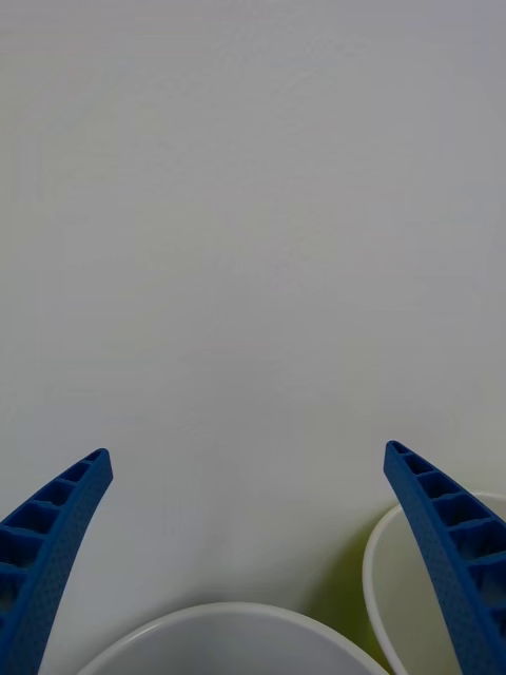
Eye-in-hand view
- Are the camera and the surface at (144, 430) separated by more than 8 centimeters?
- yes
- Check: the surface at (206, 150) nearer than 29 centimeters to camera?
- yes
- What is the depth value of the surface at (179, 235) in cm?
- Approximately 18.7 centimeters.
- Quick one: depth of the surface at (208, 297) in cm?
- Close to 20.0 centimeters.
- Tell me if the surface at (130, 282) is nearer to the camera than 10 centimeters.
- no
